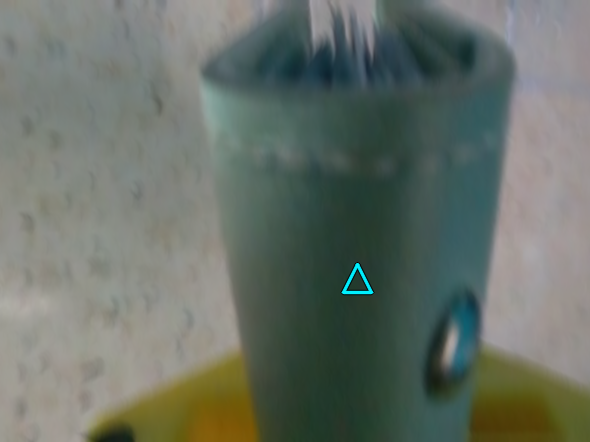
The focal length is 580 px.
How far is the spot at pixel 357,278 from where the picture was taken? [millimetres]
46 mm.
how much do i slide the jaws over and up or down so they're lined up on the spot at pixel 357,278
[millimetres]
1 mm left; 42 mm up.
